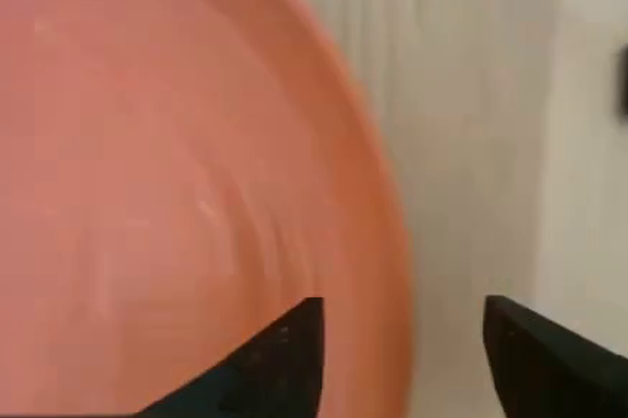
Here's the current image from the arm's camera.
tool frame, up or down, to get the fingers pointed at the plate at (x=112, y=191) up
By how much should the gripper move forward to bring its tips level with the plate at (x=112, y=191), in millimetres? around 39 millimetres
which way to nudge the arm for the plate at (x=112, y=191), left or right left
